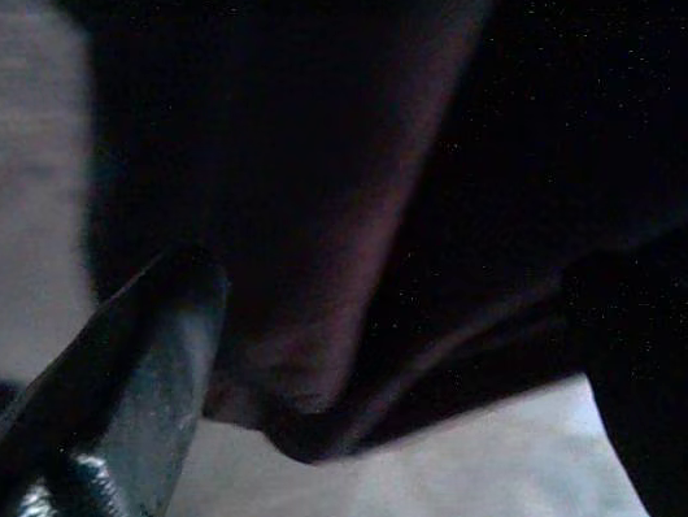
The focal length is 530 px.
Q: Say whether pixel column 66, row 374 is located less than 0.09 m from the camera that shot this. Return a boolean.
A: True
Q: What's the z-distance of pixel column 595, row 320 from the camera? Round it.
A: 0.09 m.
Q: Say how far pixel column 595, row 320 is from pixel column 66, row 374. Round it.
A: 0.08 m.
Q: Could you work out the distance between pixel column 593, row 308 and pixel column 196, row 304? Round it.
A: 0.07 m.
